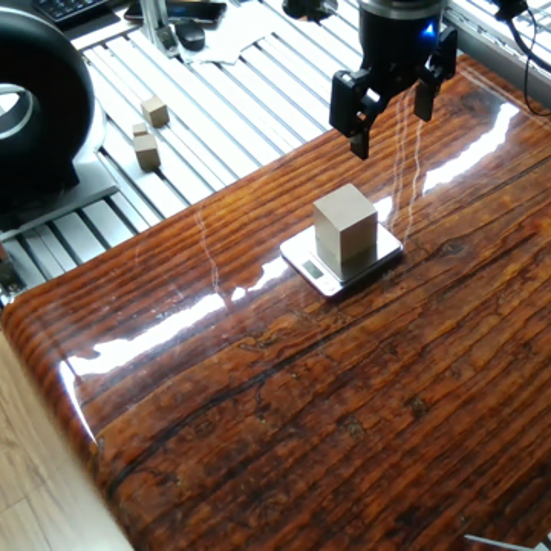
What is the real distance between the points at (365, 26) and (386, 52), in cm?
2.9
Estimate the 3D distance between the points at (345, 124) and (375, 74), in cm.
5.4
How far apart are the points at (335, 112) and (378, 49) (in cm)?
7.5
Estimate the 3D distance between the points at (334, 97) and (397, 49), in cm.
7.5
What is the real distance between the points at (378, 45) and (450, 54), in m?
0.11
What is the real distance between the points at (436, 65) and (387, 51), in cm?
12.0
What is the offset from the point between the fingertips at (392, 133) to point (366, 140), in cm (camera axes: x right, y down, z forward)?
-2.7, 1.5, -4.3
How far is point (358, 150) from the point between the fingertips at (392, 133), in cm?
5.4
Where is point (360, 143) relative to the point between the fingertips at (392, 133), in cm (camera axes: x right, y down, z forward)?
-3.3, 1.7, -4.0
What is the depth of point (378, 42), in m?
0.62
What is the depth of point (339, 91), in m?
0.65
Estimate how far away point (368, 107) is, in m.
0.67
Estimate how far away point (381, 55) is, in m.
0.63
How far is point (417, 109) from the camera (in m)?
0.76
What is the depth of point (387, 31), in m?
0.61
